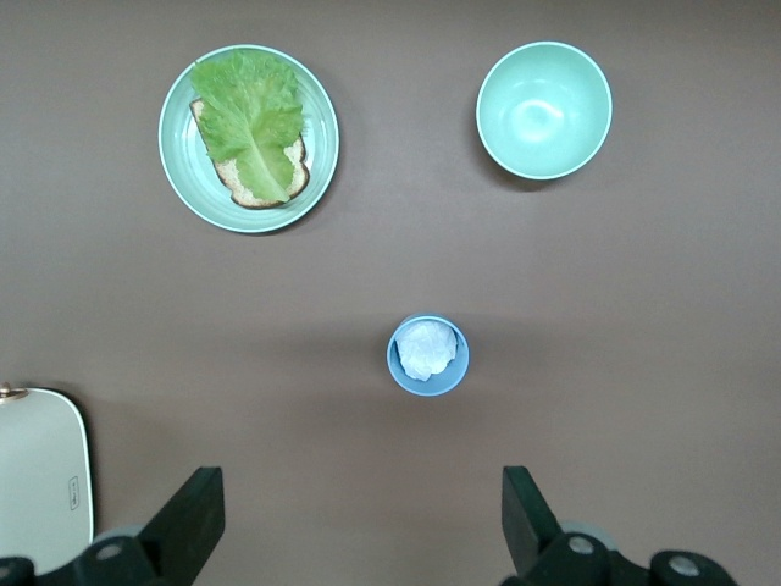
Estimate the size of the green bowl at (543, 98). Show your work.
Physical size: about 13.5 cm
Edges: (544, 42), (544, 178)
Apparent size = 178 - 42 = 136 px
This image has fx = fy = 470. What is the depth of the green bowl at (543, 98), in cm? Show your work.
Depth = focal length * physical size / apparent size = 470 * 13.5 / 136 = 46.7 cm
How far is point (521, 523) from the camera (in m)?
0.12
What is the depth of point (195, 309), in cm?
56.5
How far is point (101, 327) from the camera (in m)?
0.57
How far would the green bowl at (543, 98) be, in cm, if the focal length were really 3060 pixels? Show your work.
Depth = focal length * physical size / apparent size = 3060 * 13.5 / 136 = 303.8 cm
